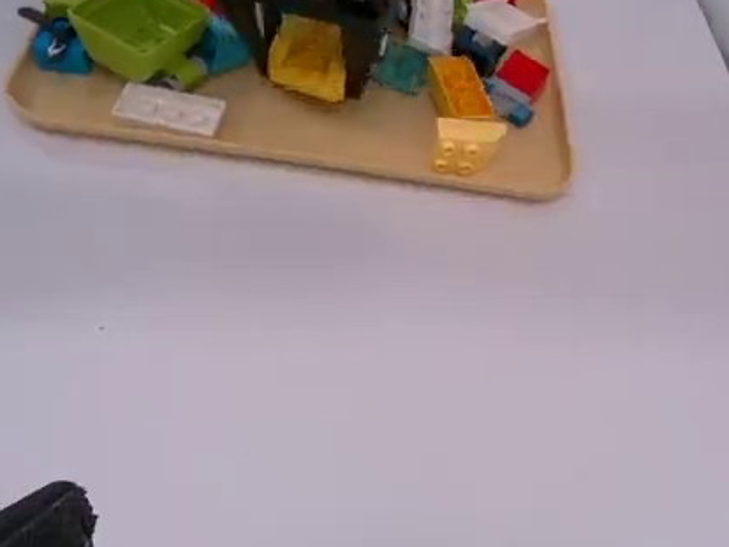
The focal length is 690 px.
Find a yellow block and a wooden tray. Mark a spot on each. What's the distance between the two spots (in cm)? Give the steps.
Yellow block: at (307, 53), depth ≈ 46.3 cm
Wooden tray: at (377, 134), depth ≈ 48.5 cm
Gap in the image plane ≈ 6.8 cm
Depth gap = 48.5 - 46.3 = 2.2 cm
Straight-line distance = √(gap in the image plane² + depth gap²) = √(6.8² + 2.2²) = 7.1 cm
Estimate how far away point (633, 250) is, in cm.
47.6
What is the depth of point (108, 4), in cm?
44.9
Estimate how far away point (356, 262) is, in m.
0.421
